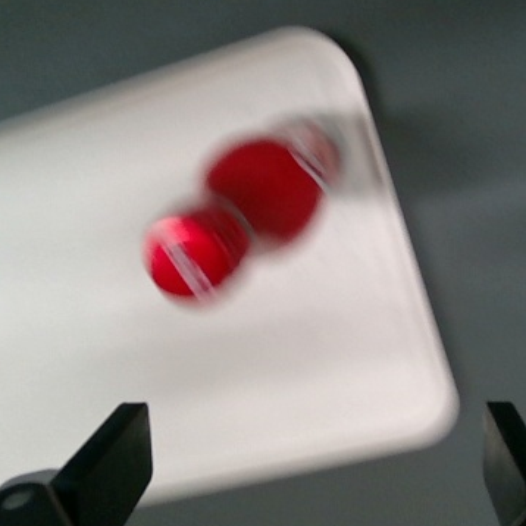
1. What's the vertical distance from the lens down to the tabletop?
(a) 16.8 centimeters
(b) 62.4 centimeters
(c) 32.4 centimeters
(c)
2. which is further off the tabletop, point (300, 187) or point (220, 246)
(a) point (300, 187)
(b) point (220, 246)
(b)
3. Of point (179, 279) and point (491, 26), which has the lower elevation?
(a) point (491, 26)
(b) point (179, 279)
(a)
